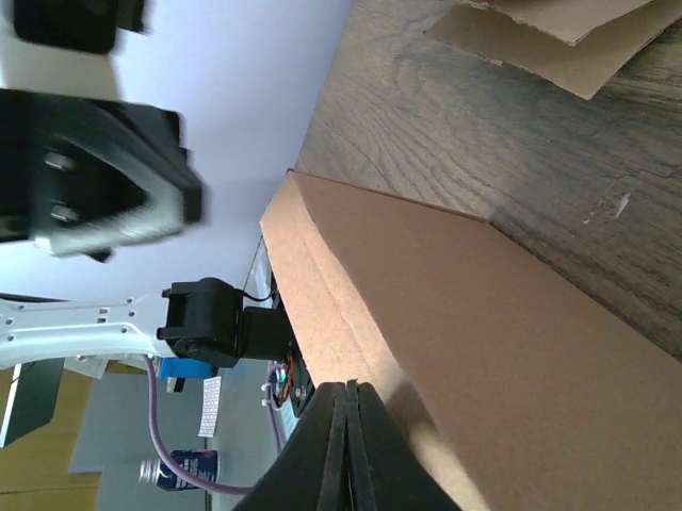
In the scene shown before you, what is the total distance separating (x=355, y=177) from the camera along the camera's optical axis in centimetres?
45.0

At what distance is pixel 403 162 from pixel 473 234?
0.166 m

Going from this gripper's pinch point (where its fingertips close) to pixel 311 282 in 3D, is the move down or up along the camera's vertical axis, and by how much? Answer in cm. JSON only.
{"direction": "up", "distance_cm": 2.5}

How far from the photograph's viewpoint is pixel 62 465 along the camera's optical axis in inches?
116.29

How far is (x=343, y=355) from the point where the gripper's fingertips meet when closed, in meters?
0.018

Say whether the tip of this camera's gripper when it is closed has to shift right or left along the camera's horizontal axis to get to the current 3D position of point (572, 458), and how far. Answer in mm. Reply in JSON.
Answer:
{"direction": "right", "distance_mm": 48}

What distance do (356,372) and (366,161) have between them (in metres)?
0.355

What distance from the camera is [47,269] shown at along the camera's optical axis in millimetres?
705

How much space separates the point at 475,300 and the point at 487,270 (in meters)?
0.037

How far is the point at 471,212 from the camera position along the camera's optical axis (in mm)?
274

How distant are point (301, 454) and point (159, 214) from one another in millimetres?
115

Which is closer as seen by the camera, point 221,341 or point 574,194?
point 574,194

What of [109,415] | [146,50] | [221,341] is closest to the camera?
[221,341]

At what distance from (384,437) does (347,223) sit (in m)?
0.104

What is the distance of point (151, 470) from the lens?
72.8 centimetres

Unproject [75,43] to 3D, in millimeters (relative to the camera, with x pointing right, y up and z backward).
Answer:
(-109, 88, -170)

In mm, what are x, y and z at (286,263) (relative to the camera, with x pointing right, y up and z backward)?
(-20, -3, -159)

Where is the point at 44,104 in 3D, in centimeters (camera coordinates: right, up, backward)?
(-11.4, 5.8, -15.9)

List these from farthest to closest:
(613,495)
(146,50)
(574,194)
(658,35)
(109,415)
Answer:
(109,415) > (146,50) > (574,194) > (658,35) > (613,495)

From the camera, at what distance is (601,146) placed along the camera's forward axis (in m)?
0.200

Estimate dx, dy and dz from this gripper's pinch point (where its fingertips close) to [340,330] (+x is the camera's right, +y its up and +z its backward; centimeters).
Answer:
(-0.1, 1.4, -2.1)

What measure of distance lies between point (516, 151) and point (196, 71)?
0.527 meters

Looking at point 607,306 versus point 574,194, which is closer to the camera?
point 607,306

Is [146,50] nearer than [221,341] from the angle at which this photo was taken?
No

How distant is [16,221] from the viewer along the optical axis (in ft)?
0.587

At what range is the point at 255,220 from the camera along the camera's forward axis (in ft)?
2.531

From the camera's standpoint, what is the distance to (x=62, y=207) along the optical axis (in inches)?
6.77
